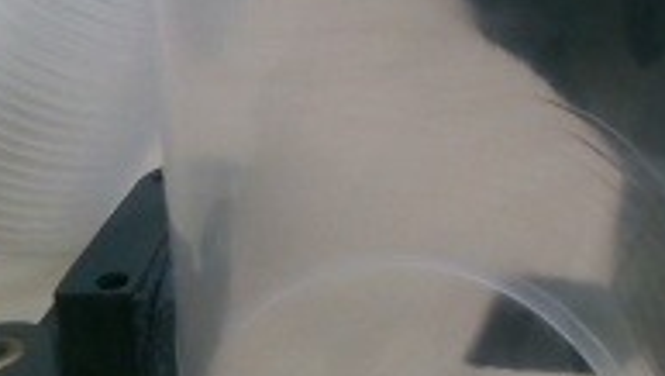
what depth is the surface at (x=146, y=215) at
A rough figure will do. 88 mm
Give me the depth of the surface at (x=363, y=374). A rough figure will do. 70 mm
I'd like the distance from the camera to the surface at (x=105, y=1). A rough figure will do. 157 mm
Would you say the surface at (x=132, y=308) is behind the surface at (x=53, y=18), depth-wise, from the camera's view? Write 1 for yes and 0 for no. 0
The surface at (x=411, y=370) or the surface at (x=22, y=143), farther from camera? The surface at (x=22, y=143)
